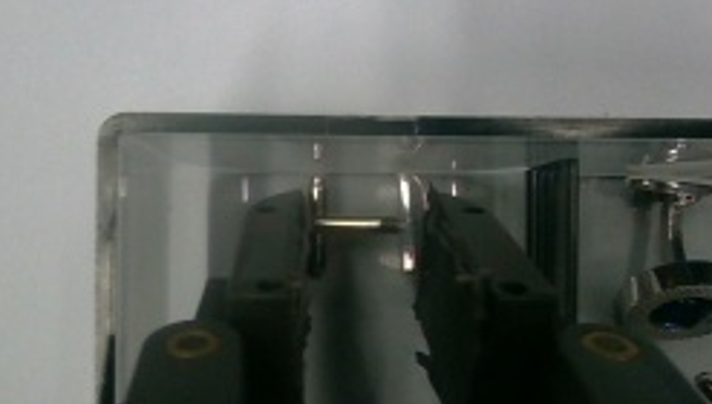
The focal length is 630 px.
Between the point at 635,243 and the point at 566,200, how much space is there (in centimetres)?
3.1

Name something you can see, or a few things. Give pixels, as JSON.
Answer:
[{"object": "clear box", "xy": [128, 252]}]

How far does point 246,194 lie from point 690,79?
3.28 inches

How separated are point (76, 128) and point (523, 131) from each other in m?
0.080

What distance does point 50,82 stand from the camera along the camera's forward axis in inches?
4.35

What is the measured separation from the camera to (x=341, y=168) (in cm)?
10.3

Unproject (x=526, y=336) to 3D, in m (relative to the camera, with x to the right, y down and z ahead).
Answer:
(0.020, 0.016, 0.074)

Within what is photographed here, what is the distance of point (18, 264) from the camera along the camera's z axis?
0.357 ft

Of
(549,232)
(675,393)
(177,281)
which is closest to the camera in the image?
(675,393)

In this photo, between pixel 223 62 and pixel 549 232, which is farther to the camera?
pixel 223 62

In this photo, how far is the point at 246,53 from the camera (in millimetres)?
114

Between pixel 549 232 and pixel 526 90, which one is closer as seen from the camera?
pixel 549 232

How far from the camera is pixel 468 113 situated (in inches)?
4.58

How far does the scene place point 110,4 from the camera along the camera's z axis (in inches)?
4.41

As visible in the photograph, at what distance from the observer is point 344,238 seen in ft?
0.364

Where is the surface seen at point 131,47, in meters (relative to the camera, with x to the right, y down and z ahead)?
(-0.041, -0.028, 0.112)

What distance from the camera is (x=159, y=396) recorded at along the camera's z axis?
5.9cm
